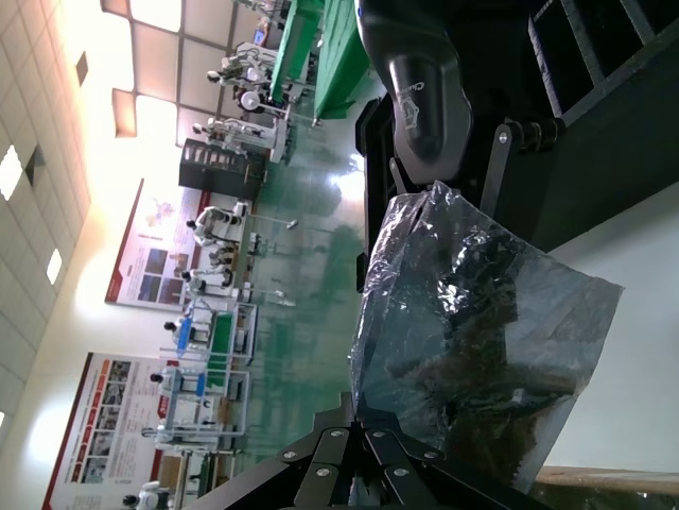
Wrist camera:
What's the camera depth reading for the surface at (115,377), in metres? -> approximately 6.67m
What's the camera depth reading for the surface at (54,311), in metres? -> approximately 6.73m
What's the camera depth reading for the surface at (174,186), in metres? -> approximately 7.95m
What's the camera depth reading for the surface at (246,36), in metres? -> approximately 7.15m
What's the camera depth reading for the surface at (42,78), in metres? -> approximately 5.39m
